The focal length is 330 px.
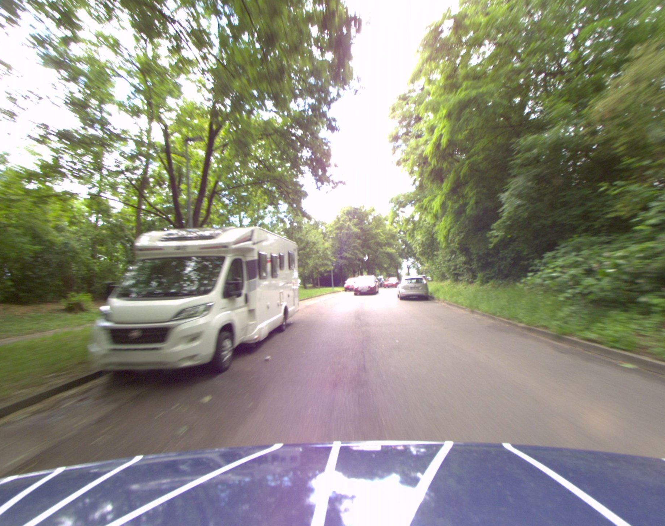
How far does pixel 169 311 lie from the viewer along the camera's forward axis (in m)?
5.78

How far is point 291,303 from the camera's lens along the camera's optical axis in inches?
417

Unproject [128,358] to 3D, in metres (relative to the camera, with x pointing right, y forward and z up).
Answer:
(-2.95, 4.76, -1.38)

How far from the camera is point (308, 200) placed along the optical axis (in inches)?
590

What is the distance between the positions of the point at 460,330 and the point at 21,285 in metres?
19.4

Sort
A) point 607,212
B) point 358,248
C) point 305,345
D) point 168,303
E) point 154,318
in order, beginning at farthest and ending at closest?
point 358,248
point 607,212
point 305,345
point 168,303
point 154,318

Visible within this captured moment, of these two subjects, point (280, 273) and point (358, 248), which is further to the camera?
point (358, 248)

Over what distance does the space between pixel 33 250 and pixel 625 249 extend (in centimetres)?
2115

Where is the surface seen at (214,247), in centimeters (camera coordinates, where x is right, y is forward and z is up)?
(-223, 626, 28)

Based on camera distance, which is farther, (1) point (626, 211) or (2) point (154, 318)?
(1) point (626, 211)

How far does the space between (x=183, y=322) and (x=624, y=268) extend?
8.23 meters

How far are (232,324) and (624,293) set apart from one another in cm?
763

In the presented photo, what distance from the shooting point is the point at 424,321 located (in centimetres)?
1103

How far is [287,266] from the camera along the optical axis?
10.2m

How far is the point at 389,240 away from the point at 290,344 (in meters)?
52.2

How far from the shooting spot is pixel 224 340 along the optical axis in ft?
19.3

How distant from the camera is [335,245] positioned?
43475 mm

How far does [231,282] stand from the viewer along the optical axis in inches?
263

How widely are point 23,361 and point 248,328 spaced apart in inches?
183

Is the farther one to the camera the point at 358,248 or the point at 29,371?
the point at 358,248

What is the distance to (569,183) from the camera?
1157 centimetres

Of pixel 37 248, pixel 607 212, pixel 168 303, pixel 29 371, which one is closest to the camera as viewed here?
pixel 168 303

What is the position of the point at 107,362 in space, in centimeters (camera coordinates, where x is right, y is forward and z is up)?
(-338, 495, -149)
